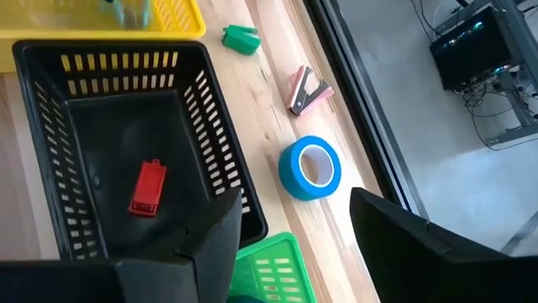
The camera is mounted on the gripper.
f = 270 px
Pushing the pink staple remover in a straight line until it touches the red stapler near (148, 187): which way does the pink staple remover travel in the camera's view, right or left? left
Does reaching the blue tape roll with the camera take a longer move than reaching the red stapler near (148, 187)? yes
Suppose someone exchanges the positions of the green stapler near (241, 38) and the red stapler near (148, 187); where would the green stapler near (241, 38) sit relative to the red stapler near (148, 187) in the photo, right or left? left
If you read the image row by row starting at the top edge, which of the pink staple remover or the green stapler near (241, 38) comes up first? the green stapler
